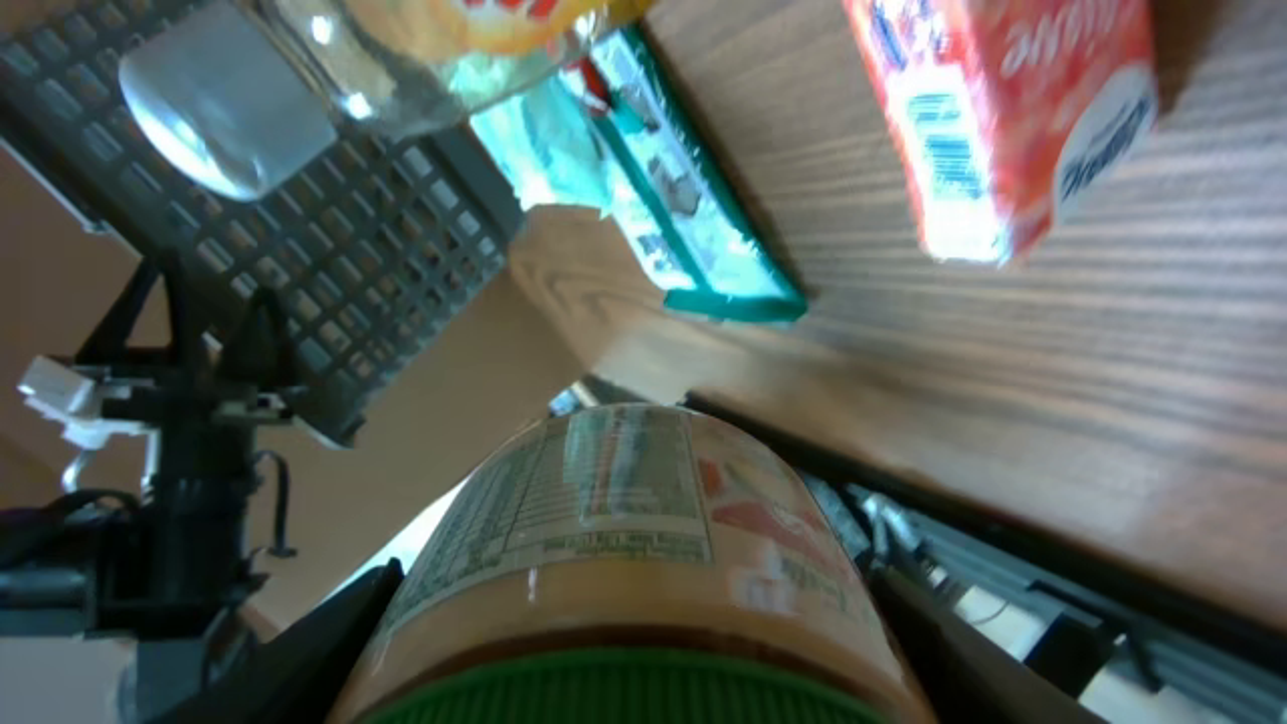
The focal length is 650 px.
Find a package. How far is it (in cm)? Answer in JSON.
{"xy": [1012, 79], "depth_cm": 11.7}
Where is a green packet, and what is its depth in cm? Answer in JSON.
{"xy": [716, 274], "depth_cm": 36.8}
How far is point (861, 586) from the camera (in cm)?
8.2
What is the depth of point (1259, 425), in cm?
18.4
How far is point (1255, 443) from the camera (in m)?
0.19
